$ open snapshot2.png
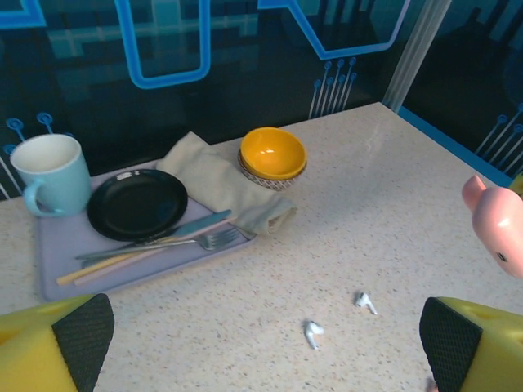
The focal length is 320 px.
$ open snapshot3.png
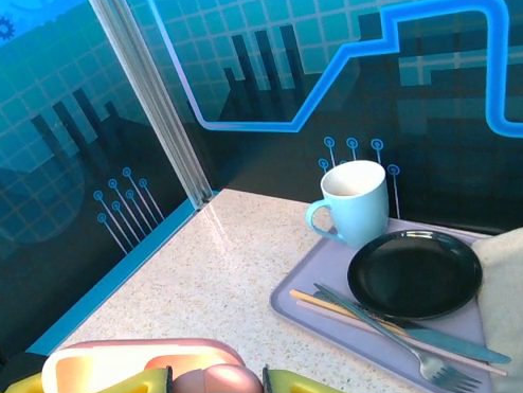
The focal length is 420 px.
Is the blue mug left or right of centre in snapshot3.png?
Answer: right
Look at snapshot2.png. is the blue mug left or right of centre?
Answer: left
